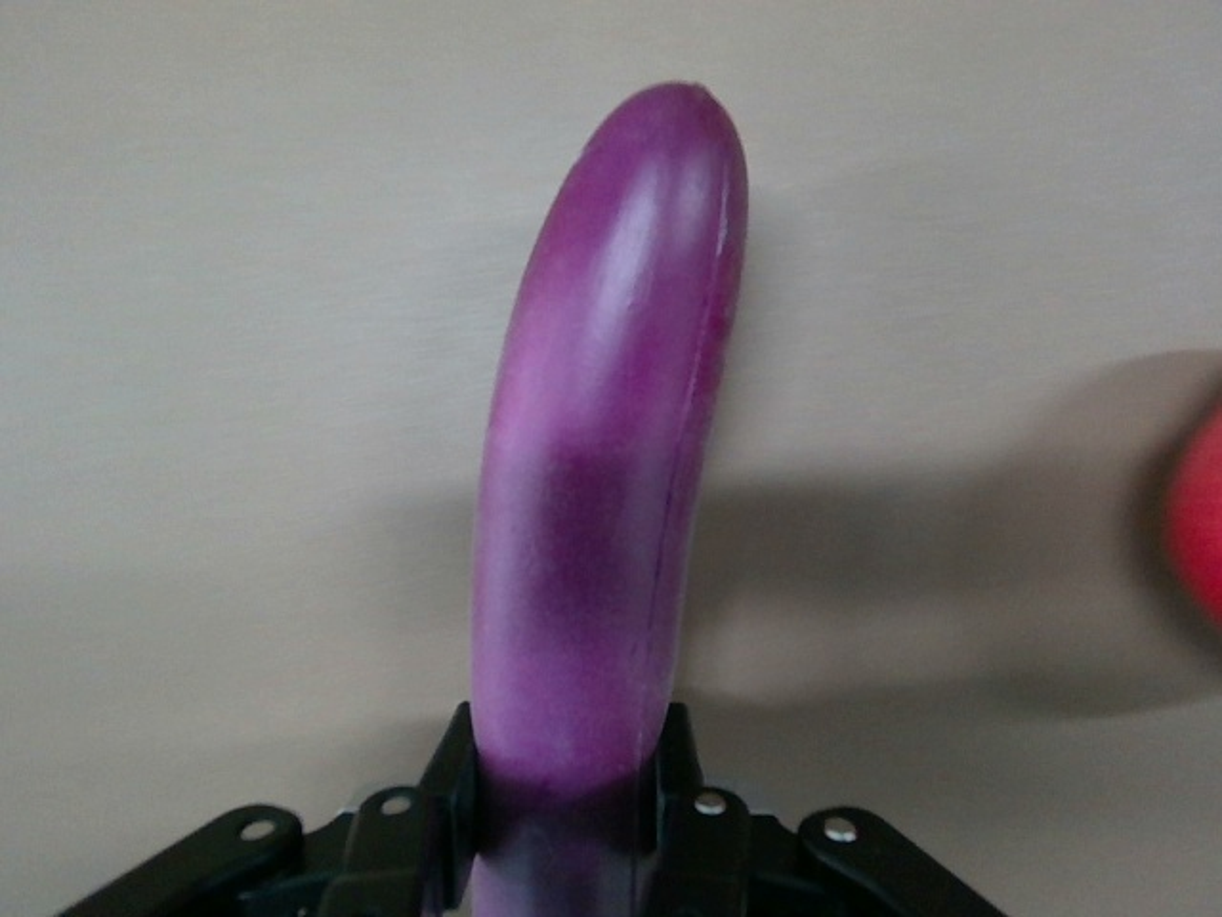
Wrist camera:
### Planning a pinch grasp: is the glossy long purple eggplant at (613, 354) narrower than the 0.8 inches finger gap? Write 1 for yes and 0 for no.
0

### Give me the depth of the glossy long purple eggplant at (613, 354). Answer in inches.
4.3

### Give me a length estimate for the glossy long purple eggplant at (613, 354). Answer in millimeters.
119

